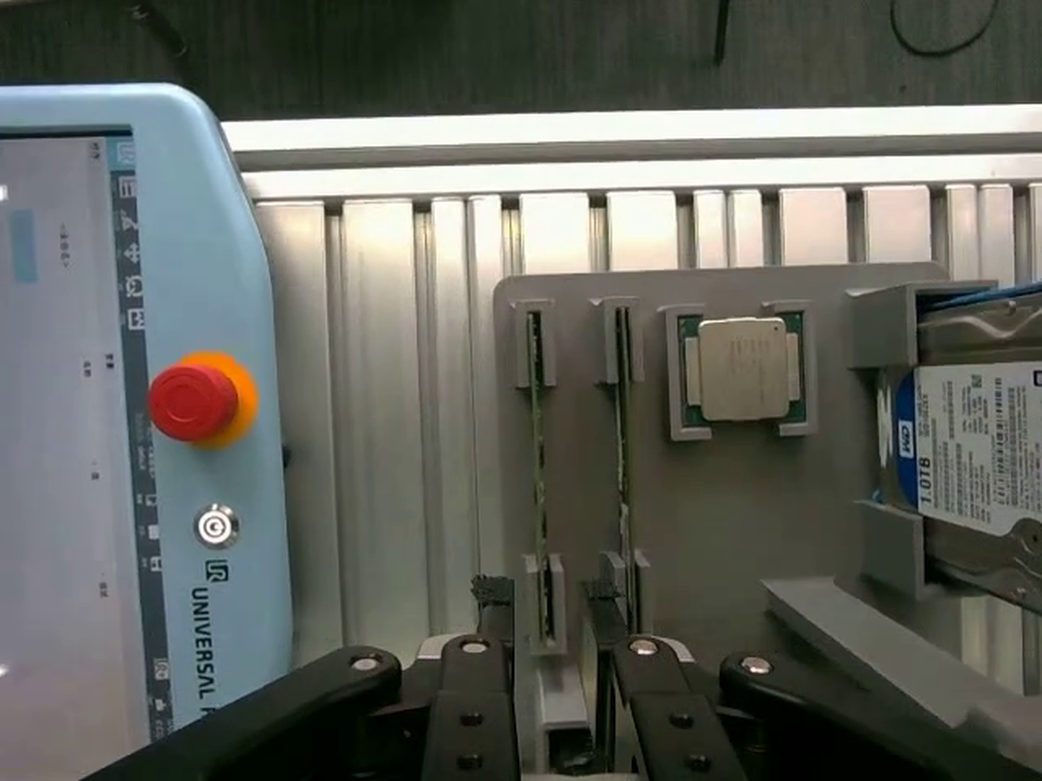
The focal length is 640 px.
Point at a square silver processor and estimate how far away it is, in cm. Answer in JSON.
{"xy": [743, 350], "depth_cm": 27.2}
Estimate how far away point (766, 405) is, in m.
0.273
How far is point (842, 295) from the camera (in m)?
0.288
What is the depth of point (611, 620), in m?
0.125
